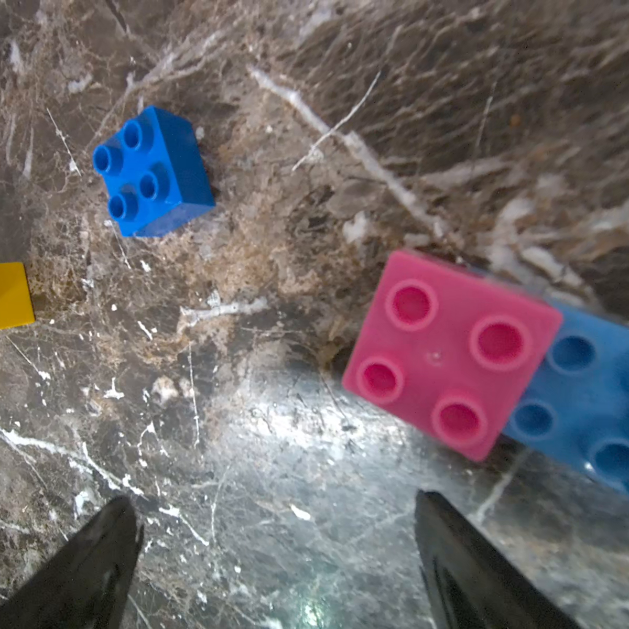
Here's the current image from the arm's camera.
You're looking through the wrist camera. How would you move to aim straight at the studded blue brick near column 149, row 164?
4.4 cm left, then 7.6 cm up

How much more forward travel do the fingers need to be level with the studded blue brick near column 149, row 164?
6.5 cm

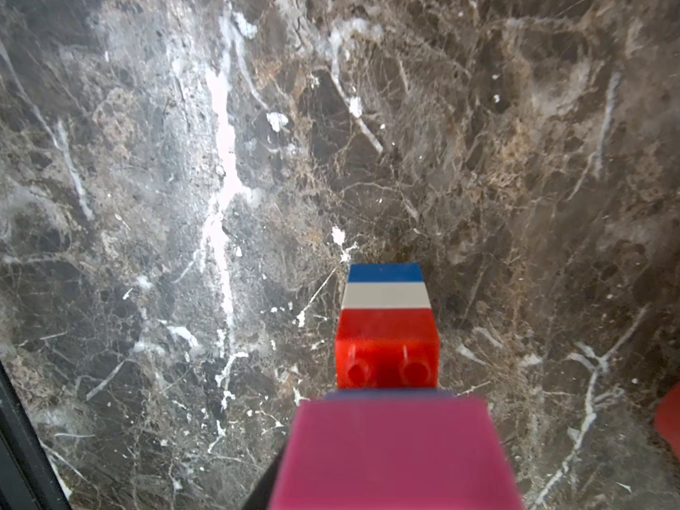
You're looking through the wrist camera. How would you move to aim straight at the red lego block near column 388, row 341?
0.2 cm right, then 2.1 cm up

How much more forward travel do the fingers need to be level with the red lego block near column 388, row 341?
1.5 cm

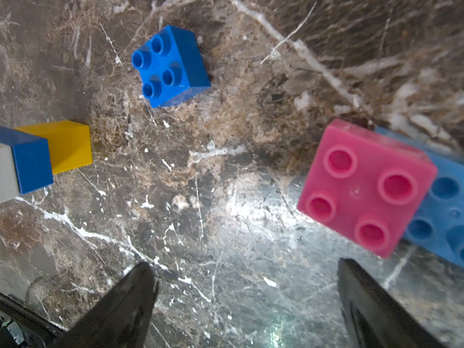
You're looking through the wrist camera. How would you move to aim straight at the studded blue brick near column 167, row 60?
4.2 cm left, then 6.8 cm up

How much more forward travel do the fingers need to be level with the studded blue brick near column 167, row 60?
6.4 cm

